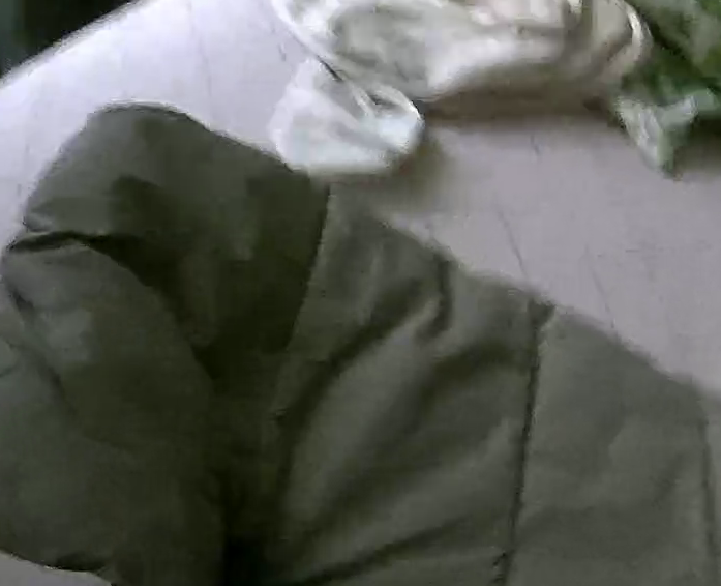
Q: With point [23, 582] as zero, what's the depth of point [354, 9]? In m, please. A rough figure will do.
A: 0.14 m
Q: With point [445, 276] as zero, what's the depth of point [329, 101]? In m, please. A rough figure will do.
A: 0.07 m
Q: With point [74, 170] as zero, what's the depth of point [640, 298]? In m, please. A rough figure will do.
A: 0.10 m
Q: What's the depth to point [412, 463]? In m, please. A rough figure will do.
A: 0.15 m
